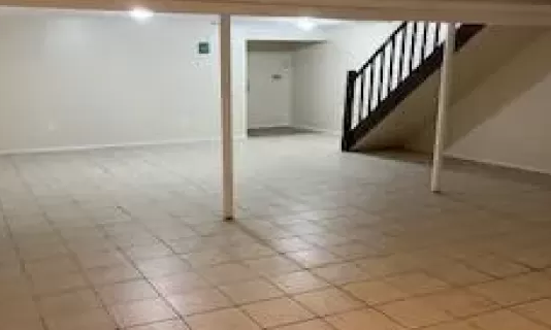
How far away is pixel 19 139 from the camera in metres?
8.15

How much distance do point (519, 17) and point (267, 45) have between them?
6.64 meters

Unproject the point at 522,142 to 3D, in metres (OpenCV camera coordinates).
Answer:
(3.05, -0.27, 7.04)

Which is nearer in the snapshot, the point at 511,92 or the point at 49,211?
the point at 49,211

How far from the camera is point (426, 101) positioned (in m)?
7.45

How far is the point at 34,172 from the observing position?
22.1ft

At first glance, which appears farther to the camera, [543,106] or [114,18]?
[114,18]

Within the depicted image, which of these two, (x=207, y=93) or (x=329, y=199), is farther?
(x=207, y=93)

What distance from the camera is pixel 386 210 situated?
5113mm

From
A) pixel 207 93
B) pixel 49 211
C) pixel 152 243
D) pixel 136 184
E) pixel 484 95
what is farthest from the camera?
pixel 207 93

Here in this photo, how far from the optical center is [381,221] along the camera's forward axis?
4772mm

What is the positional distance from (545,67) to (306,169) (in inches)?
118

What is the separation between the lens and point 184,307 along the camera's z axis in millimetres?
3003

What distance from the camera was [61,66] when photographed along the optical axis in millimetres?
8280

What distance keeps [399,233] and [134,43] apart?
5.89m

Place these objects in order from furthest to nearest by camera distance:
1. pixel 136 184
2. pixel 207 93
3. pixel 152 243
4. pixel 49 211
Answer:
pixel 207 93, pixel 136 184, pixel 49 211, pixel 152 243

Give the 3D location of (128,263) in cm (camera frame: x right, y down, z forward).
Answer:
(-99, 67, 368)

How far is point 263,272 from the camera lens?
3.54 meters

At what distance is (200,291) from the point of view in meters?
3.23

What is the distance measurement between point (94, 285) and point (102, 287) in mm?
68

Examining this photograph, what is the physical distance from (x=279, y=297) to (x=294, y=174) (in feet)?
11.9

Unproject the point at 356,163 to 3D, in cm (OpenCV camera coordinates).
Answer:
(108, -2, 751)

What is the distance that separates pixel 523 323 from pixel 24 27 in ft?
24.9
